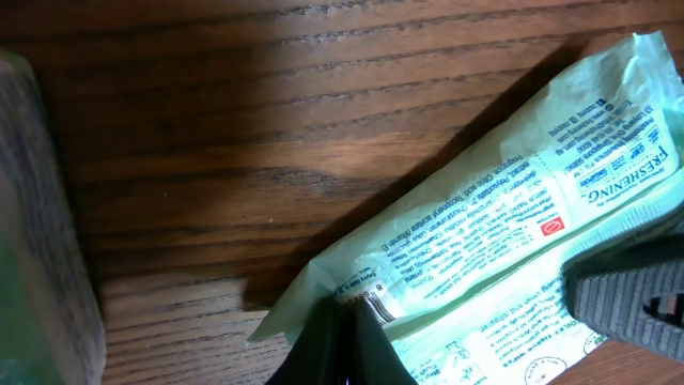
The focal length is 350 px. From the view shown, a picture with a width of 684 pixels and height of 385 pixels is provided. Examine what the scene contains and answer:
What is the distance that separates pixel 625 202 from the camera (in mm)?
91

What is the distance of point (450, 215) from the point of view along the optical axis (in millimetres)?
87

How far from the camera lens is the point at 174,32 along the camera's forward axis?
69 millimetres

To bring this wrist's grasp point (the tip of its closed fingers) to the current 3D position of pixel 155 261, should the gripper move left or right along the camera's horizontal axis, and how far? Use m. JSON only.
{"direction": "left", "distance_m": 0.046}

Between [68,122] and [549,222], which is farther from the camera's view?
[549,222]

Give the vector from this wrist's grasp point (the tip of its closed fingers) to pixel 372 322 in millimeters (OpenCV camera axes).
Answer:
(7, -5, -18)

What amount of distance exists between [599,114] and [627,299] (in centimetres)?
4.8

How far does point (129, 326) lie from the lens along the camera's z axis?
0.09 metres

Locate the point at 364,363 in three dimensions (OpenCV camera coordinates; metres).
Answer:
(0.004, 0.030, 0.061)

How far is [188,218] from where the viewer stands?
8.4 centimetres

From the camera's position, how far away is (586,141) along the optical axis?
8.6cm

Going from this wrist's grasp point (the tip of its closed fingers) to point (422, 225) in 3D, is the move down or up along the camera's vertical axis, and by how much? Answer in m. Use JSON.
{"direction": "up", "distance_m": 0.026}

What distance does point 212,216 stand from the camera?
86 mm

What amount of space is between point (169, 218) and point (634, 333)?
4.81 inches

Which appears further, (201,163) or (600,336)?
(600,336)

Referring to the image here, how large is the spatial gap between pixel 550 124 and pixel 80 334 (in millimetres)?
119

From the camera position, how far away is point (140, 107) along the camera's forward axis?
0.07 meters

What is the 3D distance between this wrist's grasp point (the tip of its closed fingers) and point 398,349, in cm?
1.9

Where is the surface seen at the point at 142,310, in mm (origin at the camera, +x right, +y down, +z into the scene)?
(-52, 31, 90)

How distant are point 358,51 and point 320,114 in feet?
0.06

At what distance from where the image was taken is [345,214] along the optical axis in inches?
3.83

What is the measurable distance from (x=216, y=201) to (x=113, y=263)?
0.094 ft

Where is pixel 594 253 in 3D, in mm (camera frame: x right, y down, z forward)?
(69, 17, 95)

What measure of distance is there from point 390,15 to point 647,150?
73mm
